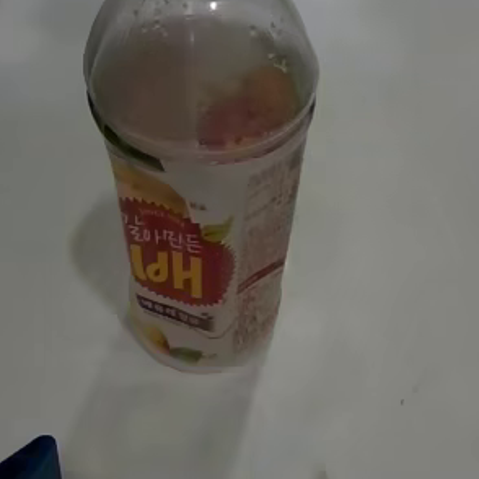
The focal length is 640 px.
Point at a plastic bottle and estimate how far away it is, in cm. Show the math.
Location: (202, 134)
Edge pixels: (90, 108), (316, 64)
Size in pixels = √((316 - 90)² + (108 - 64)²) = 230 px
Real size ≈ 6.2 cm
Depth = focal length × real size / size in pixels = 640 × 6.2 / 230 = 17.3 cm
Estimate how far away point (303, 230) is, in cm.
33.7
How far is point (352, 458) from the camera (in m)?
0.271
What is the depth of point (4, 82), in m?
0.372
